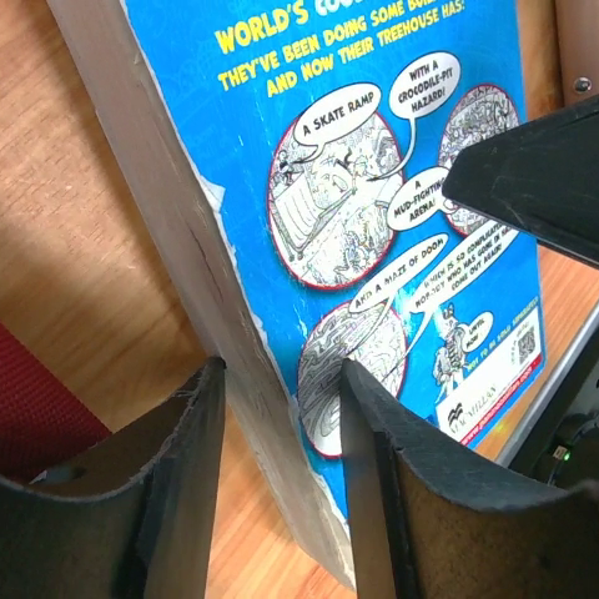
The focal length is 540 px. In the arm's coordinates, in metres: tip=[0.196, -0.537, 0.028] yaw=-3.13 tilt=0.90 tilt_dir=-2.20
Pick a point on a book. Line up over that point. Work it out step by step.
Book: at (295, 111)
Spot straight below the gripper: (283, 367)
Error right in the picture ~ -0.011 m, ignoring height (the point only appears right of the landing spot because of the viewpoint)
Error up in the picture ~ 0.065 m
Picture right, in the arm's axes = (cos(yaw), sin(yaw)) = (cos(-3.13), sin(-3.13)) = (-1.000, -0.012)
Picture up, in the arm's axes = (-sin(yaw), cos(yaw)) = (0.012, -1.000)
Move = error right * picture right + error up * picture up = -0.011 * (-1.000, -0.012) + 0.065 * (0.012, -1.000) = (0.012, -0.065) m
Goal = tip + move = (0.196, -0.537) + (0.012, -0.065) = (0.208, -0.602) m
Length of the move = sqrt(0.012**2 + (-0.065)**2) = 0.066 m
Lined up before moving (within 0.02 m)? 0.066 >= 0.02, so no
